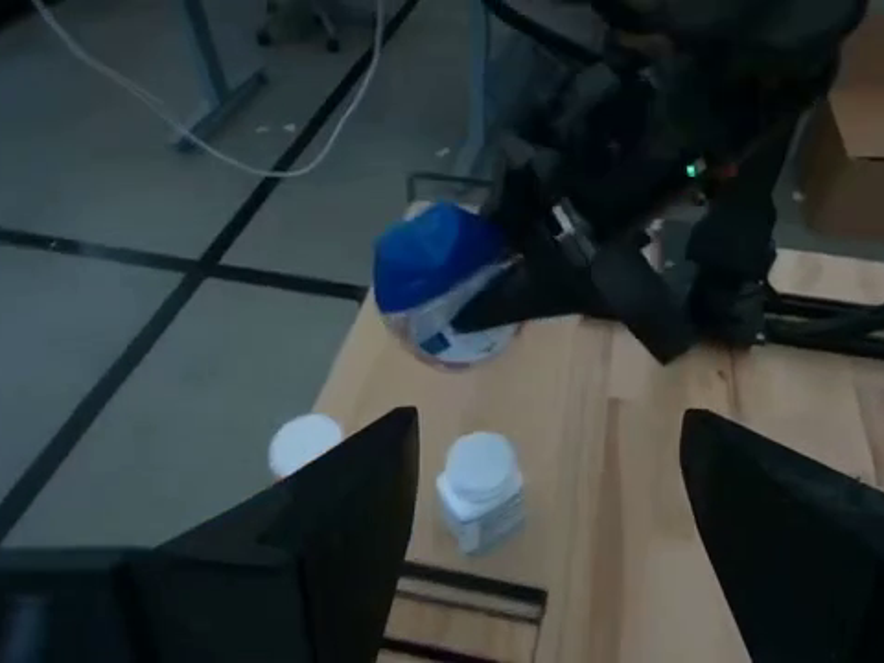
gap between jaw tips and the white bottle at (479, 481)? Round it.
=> about 24 centimeters
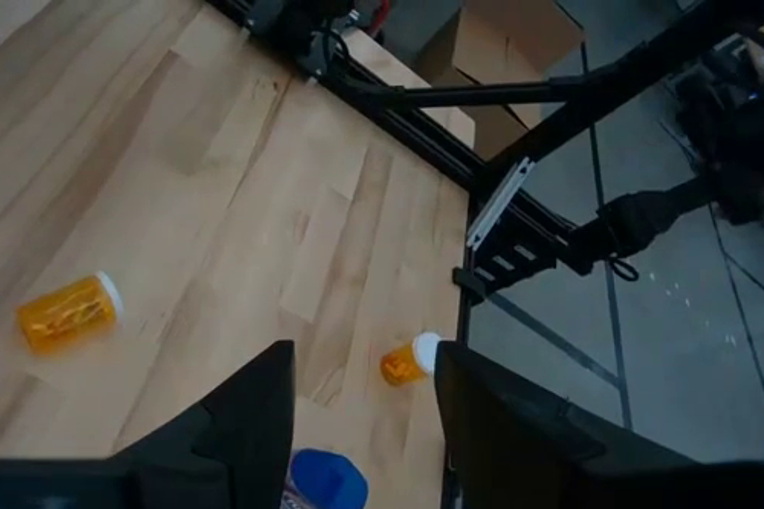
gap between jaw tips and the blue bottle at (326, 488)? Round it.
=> about 30 centimeters
